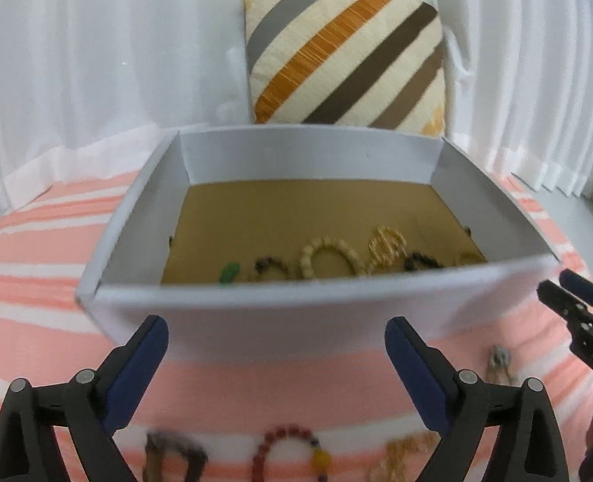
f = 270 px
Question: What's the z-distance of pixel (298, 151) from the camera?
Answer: The camera is 16.4 inches from pixel (298, 151).

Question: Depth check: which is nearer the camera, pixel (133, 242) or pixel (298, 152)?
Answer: Looks like pixel (133, 242).

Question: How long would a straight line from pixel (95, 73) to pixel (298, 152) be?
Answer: Approximately 15.4 inches.

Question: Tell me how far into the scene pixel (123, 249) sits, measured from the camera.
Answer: About 7.8 inches from the camera.

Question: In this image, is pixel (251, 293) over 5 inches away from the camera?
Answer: yes

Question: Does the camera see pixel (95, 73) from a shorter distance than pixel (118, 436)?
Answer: no

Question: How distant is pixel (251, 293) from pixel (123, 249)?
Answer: About 4.9 inches.

